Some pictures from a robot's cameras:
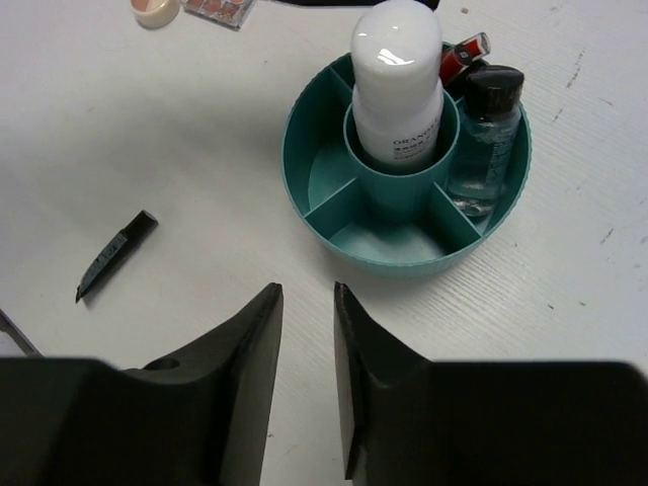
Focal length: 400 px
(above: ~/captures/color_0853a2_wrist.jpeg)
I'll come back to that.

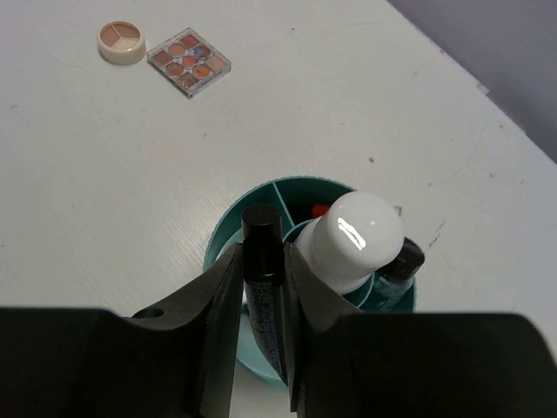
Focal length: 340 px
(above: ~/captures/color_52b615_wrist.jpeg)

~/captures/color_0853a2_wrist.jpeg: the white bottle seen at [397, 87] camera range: 15.7 centimetres
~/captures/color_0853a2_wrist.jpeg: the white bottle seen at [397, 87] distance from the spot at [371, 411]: 14.0 centimetres
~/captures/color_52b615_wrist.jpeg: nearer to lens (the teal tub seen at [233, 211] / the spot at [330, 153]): The teal tub seen at [233, 211]
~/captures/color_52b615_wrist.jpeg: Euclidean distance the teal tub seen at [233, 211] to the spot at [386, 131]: 25.2 centimetres
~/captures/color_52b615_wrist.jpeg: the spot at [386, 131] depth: 40.9 centimetres
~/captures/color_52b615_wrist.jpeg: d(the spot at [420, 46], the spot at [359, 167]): 23.6 centimetres
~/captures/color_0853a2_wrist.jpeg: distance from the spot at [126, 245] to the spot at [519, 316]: 33.2 centimetres
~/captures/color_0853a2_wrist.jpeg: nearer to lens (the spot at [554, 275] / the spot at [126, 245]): The spot at [554, 275]
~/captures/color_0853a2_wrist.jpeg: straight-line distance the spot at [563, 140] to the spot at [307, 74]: 22.7 centimetres
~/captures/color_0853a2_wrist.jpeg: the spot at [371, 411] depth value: 4.7 centimetres
